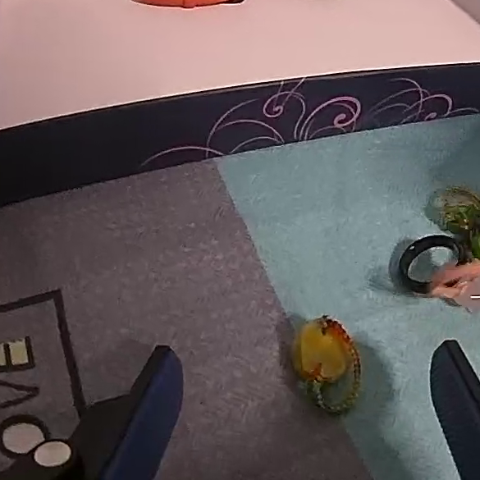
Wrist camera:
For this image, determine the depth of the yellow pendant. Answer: 12.8 cm
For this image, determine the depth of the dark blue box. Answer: 18.0 cm
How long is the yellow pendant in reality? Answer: 2.7 cm
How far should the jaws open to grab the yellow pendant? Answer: 1.8 cm
